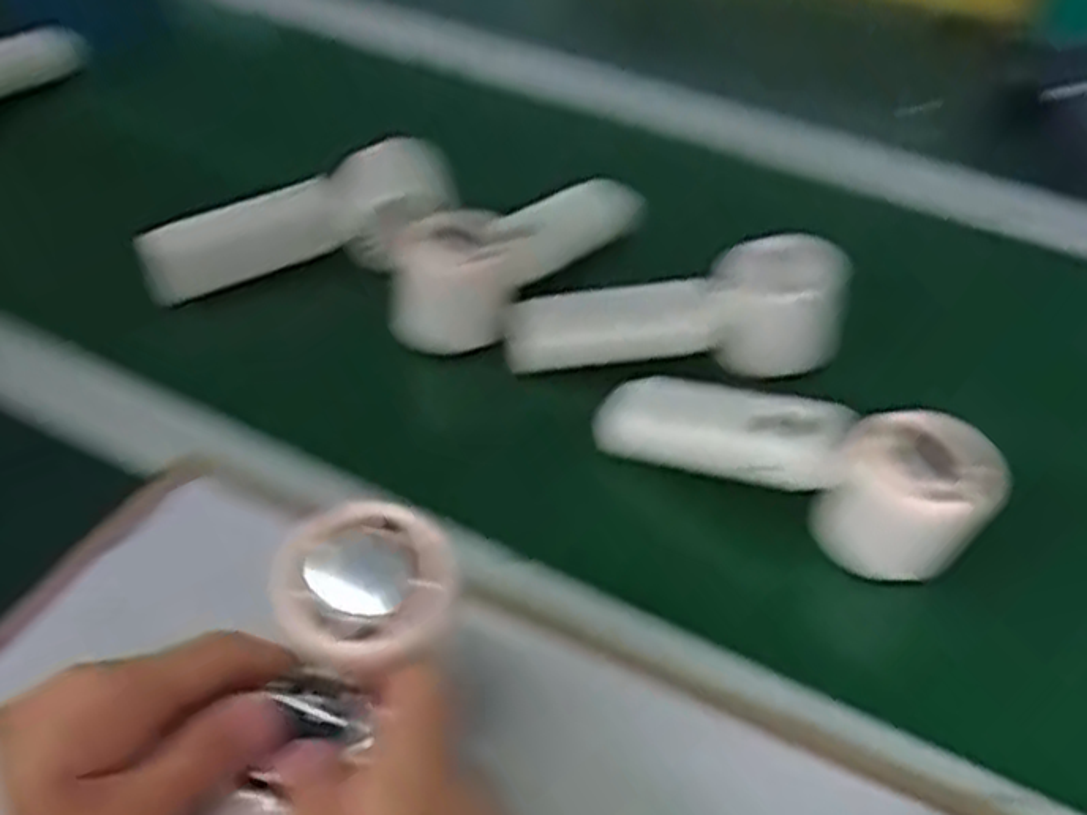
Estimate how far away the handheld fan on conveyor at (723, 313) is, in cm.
54.5
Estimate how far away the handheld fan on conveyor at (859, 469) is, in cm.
47.3
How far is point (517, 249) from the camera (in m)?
0.561
